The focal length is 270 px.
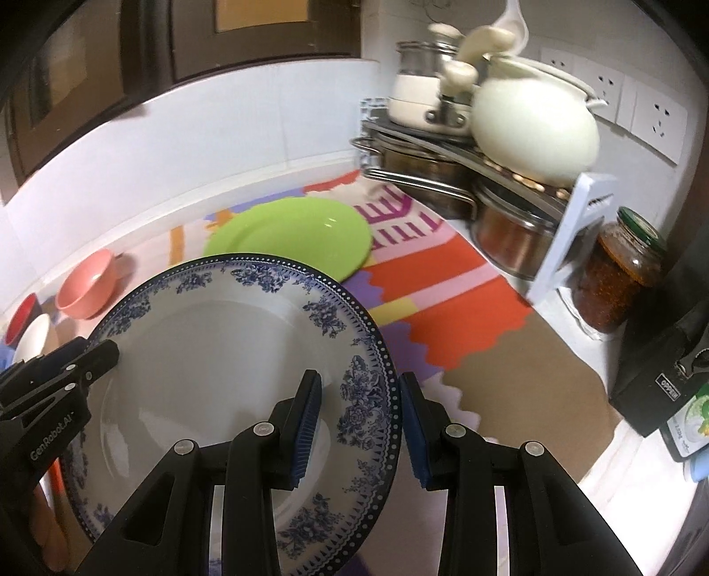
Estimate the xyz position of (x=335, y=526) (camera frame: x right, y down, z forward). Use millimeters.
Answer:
(-8, 81, 76)

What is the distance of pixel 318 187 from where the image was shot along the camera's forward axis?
44.0 cm

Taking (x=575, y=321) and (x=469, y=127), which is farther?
(x=469, y=127)

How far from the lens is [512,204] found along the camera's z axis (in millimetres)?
248

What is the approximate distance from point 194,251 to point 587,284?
0.521 metres

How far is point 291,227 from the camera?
357 millimetres

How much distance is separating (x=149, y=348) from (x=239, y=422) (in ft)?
0.273

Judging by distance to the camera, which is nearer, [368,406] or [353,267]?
[368,406]

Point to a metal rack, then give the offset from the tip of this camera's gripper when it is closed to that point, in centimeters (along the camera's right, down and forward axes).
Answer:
(443, 146), offset (10.3, -23.0, 15.2)

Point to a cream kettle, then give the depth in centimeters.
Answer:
(532,124), 16.1 centimeters

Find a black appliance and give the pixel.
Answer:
(665,363)

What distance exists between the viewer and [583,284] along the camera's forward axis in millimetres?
247

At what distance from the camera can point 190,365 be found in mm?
137

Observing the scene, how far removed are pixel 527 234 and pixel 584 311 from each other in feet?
0.397

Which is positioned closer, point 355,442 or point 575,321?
point 355,442

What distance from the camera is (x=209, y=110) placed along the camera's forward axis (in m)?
0.285

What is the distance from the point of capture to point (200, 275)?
0.161 metres

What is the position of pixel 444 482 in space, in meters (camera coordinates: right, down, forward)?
(0.025, 0.051, 0.064)

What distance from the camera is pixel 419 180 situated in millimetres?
333

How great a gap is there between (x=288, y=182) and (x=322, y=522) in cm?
46.6
